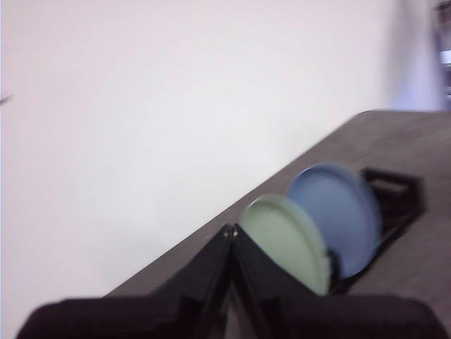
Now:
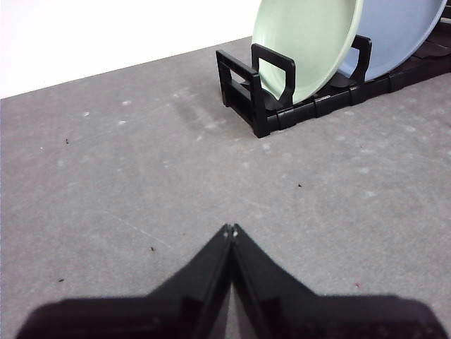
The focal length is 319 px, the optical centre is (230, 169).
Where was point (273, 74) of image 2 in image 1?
hidden
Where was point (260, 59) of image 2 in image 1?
hidden
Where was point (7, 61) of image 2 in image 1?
hidden
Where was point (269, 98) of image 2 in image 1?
hidden
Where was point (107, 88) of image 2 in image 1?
hidden
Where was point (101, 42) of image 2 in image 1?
[104, 275]
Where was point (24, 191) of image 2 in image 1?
out of view
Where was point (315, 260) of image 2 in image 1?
out of view
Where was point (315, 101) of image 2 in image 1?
hidden
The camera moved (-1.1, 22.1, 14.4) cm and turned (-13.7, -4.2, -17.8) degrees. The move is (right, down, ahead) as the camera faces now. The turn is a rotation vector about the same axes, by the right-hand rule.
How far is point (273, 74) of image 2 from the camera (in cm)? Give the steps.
Match in image 1: hidden, so can't triangulate
Depth ≈ 44.0 cm
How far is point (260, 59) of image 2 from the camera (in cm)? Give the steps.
Match in image 1: hidden, so can't triangulate
Depth ≈ 44.4 cm
